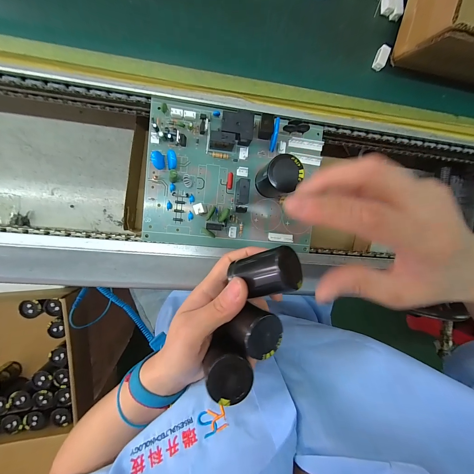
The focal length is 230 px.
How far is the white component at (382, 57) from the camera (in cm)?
25.1
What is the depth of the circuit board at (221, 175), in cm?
22.5
